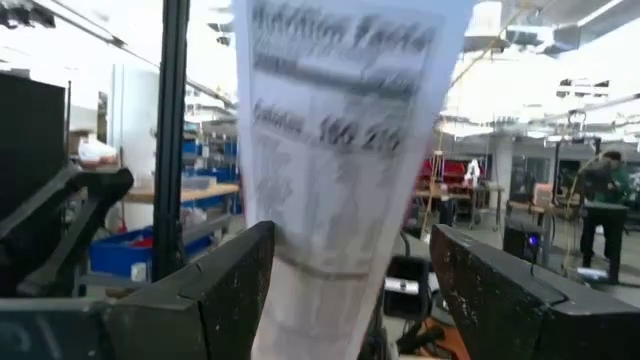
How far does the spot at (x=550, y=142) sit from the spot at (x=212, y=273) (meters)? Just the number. 5.76
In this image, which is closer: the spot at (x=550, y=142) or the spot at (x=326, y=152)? spot at (x=326, y=152)
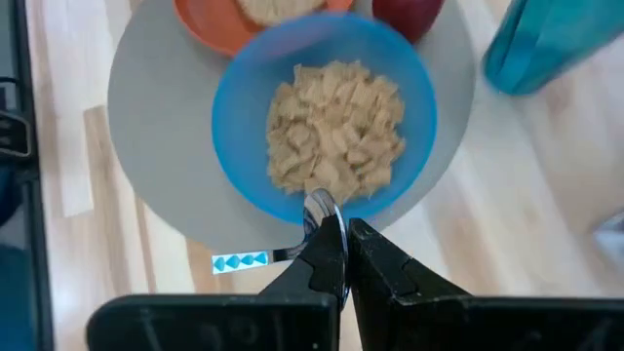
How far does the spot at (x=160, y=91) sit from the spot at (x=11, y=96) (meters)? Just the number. 0.17
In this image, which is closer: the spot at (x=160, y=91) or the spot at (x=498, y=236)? spot at (x=498, y=236)
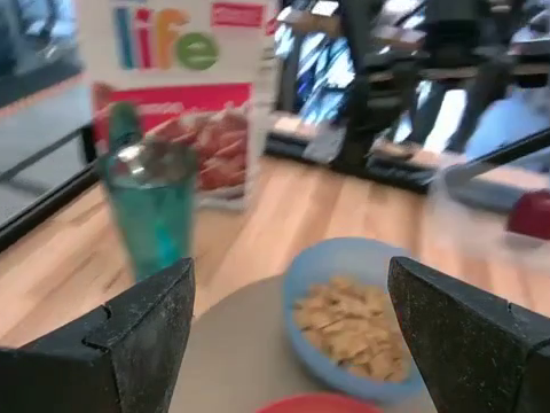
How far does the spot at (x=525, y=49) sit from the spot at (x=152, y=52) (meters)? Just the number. 0.37
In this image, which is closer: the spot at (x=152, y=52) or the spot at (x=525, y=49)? spot at (x=525, y=49)
